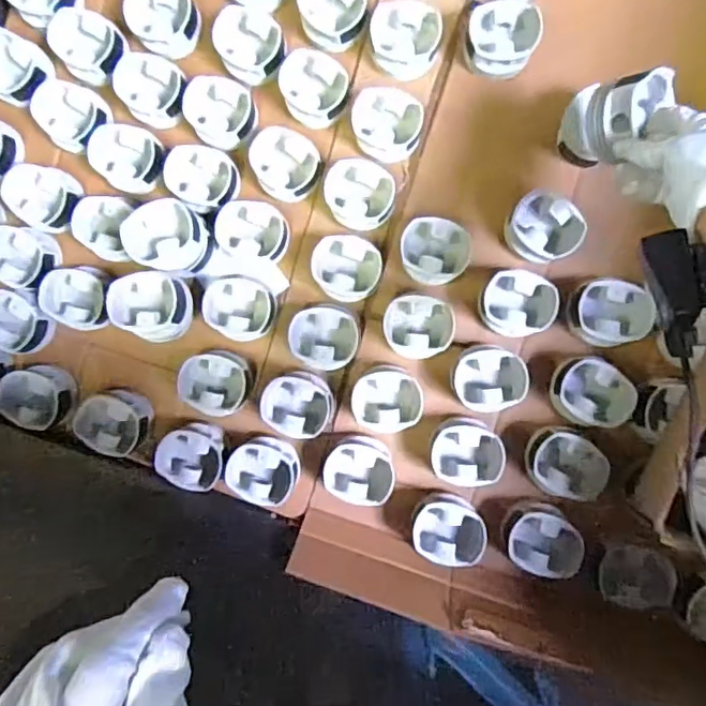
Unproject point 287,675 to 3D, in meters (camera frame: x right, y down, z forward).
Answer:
(-0.066, 0.320, 0.618)

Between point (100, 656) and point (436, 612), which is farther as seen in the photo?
point (436, 612)

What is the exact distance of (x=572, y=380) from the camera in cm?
67.6

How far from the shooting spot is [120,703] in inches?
9.93

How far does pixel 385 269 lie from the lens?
704 mm

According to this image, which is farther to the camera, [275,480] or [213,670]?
[275,480]

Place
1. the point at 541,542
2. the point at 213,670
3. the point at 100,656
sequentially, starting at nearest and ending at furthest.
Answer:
the point at 100,656 < the point at 213,670 < the point at 541,542

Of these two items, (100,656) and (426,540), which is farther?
(426,540)

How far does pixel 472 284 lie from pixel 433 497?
24.5cm

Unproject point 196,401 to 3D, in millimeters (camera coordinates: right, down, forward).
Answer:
(-178, 54, 685)

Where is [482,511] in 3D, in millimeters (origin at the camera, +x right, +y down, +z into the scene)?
(145, 177, 699)

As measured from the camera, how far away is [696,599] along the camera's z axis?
634mm

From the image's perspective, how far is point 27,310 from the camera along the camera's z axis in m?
0.700

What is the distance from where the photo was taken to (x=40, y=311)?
2.246 feet

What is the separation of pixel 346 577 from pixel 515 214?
0.428 meters

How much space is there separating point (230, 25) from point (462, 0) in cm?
26.5

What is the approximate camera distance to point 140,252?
2.082ft

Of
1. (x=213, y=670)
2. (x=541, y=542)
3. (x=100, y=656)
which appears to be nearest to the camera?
(x=100, y=656)

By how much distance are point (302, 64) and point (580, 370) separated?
46.0 centimetres

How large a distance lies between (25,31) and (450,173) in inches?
20.68

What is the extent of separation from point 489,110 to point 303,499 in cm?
49.2

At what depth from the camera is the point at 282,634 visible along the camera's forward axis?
631 mm

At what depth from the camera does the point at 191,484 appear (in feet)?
2.236
